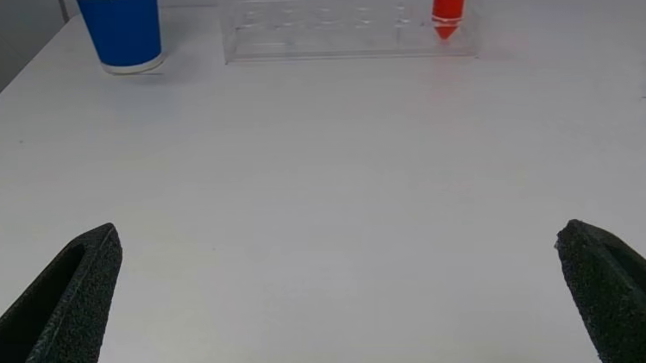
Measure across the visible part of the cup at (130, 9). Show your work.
Physical span ≈ 6.7 cm
Endpoints: (82, 14), (157, 7)
Apparent span = √((157 - 82)² + (14 - 7)²) = 75 px
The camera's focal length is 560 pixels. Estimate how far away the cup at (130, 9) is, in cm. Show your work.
Distance = focal length × physical span / apparent span = 560 × 6.7 / 75 = 50.0 cm
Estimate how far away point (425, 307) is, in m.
0.290
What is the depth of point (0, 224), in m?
0.357
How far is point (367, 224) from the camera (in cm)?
34.3
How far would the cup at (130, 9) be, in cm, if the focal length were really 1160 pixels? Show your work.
Distance = focal length × physical span / apparent span = 1160 × 6.7 / 75 = 103.6 cm
